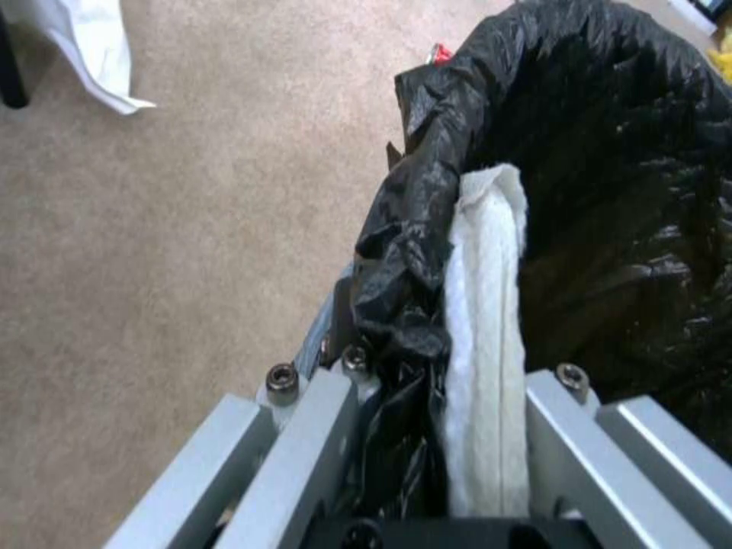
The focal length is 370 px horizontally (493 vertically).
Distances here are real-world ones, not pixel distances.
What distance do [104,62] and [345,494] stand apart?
55.0 cm

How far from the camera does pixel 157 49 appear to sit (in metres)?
0.595

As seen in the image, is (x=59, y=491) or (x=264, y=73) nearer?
(x=59, y=491)

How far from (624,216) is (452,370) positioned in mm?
147

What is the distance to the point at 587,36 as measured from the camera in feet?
0.471

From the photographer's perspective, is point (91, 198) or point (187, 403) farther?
point (91, 198)

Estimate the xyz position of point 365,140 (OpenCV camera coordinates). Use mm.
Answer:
(1, -189, 711)

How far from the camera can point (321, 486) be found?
75mm

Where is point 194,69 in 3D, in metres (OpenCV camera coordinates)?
(-0.280, -0.251, 0.610)

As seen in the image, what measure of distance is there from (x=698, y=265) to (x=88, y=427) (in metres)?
0.485

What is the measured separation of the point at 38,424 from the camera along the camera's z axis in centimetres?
35.1

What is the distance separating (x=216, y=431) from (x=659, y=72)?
0.615 feet

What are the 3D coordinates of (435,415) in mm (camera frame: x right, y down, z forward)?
(18, 27, 93)

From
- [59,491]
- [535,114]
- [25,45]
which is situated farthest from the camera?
[25,45]

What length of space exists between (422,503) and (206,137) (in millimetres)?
569

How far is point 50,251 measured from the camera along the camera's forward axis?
0.415 metres

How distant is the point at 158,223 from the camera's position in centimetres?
47.9

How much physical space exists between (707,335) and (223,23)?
0.756 metres

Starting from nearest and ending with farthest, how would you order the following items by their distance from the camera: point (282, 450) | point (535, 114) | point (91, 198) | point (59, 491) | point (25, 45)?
point (282, 450)
point (535, 114)
point (59, 491)
point (91, 198)
point (25, 45)

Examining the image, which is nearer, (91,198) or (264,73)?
(91,198)

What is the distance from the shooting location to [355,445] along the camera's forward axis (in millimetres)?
93

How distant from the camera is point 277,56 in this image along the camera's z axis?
2.318ft

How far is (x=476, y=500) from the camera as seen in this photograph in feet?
0.282
